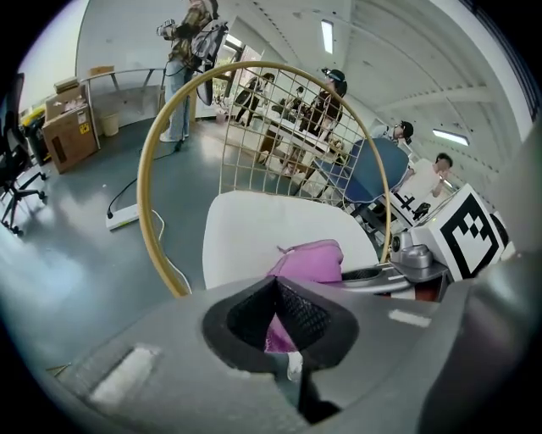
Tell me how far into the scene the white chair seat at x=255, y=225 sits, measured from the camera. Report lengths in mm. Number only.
219

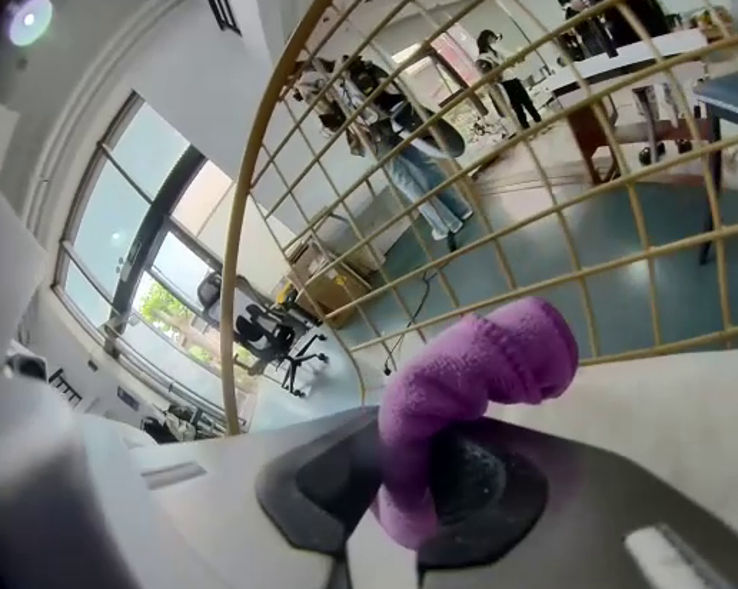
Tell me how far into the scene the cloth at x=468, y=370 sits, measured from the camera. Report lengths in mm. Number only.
63

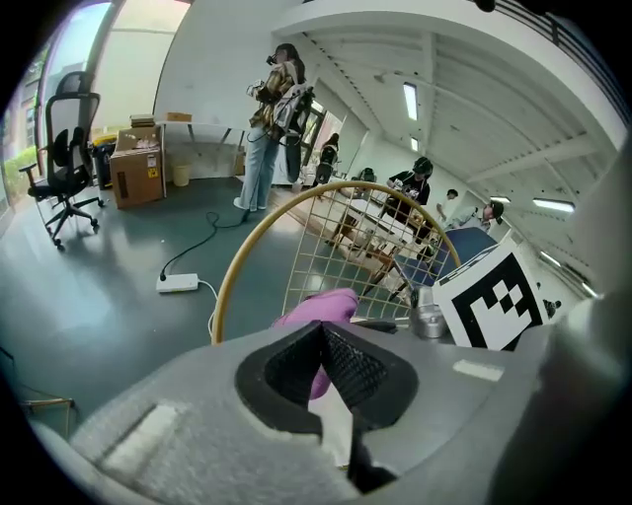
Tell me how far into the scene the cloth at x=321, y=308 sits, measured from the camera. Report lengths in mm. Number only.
152

